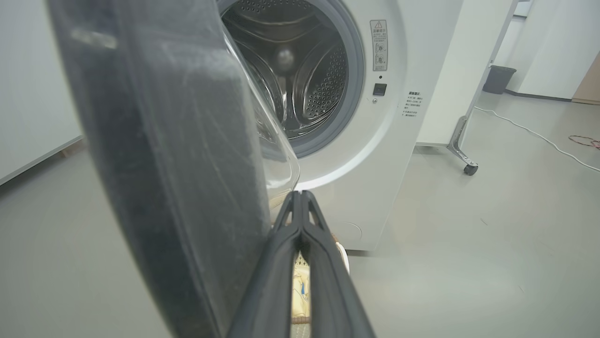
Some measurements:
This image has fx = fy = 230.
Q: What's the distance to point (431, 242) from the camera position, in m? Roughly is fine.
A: About 0.72 m from the camera.
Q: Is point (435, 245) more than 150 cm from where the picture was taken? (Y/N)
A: N.
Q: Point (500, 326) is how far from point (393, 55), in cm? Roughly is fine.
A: I'd say 65 cm.
